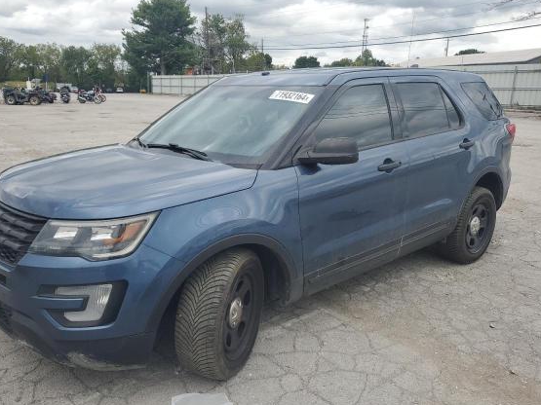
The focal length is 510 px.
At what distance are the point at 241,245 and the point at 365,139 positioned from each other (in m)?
1.36

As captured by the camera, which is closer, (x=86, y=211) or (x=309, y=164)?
(x=86, y=211)

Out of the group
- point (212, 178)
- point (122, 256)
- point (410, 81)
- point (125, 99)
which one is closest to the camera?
point (122, 256)

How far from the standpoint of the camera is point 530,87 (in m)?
28.5

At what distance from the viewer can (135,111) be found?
88.6 ft

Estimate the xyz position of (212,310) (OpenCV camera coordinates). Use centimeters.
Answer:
(-30, 56, 261)

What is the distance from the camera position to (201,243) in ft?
8.32

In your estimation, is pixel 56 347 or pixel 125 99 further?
pixel 125 99

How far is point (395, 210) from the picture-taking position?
3.80 m

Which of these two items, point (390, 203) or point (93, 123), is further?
point (93, 123)

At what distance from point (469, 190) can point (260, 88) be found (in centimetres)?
214

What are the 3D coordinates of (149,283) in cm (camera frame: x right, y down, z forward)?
(-58, 39, 239)

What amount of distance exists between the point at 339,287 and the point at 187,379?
1754 millimetres

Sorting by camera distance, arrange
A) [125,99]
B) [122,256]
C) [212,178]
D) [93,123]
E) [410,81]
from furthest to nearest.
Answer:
[125,99], [93,123], [410,81], [212,178], [122,256]

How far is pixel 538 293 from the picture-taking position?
13.9ft

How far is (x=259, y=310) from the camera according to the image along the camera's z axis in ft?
10.1

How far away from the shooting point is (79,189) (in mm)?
2591

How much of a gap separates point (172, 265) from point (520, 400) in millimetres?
2046

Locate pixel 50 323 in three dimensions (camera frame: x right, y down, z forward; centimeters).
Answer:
(-105, 58, 236)

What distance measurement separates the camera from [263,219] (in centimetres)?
283

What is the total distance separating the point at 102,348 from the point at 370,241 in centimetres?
200

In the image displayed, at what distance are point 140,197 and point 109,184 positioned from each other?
275 millimetres

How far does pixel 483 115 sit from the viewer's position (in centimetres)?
484
